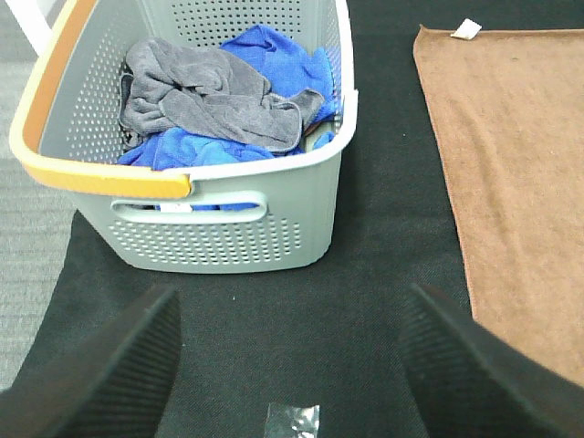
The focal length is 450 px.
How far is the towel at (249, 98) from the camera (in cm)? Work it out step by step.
Physical size ~ 21.6 cm
Opposite edges: (132, 84), (320, 107)
Apparent size = sqrt((320 - 132)**2 + (107 - 84)**2) = 189 px
Distance = focal length * physical size / apparent size = 450 * 21.6 / 189 = 51.4 cm
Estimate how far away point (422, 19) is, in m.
0.687
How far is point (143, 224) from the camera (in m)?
0.387
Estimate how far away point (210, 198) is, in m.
0.338
